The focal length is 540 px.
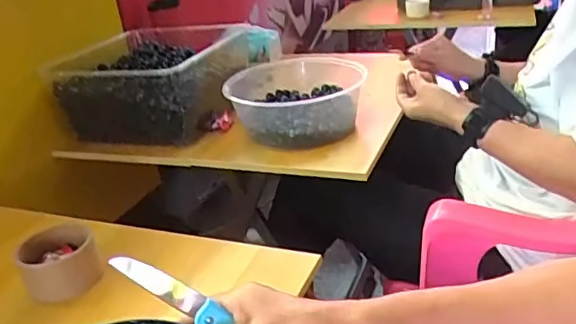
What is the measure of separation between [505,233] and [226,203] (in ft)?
3.077

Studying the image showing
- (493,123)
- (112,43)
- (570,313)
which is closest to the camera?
(570,313)

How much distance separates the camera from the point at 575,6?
0.662 metres

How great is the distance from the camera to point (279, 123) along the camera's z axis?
85.0 cm

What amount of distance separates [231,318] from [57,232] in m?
0.332

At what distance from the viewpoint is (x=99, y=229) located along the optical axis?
2.309 feet

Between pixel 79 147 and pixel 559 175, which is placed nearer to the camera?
pixel 559 175

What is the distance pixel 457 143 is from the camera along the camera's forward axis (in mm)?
803

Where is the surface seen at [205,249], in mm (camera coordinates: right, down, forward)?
(-101, 107, 659)

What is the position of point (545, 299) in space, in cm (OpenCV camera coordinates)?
(17.0, 9.1, 35.3)

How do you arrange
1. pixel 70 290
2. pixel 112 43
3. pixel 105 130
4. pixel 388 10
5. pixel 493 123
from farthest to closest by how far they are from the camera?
pixel 388 10 → pixel 112 43 → pixel 105 130 → pixel 493 123 → pixel 70 290

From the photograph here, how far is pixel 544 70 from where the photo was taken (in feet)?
2.327

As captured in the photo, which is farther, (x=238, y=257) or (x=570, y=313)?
(x=238, y=257)

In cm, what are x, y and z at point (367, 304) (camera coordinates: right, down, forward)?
(5.3, 9.5, 35.9)

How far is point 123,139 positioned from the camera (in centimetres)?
97.4

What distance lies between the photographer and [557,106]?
0.693 m

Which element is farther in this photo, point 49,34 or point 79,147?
point 49,34

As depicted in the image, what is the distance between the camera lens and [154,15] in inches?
47.76

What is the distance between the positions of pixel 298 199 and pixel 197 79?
11.10 inches

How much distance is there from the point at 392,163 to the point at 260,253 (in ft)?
1.061

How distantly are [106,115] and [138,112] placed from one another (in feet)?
0.305

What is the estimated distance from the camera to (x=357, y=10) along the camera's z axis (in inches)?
61.99

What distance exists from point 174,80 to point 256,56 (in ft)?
1.346
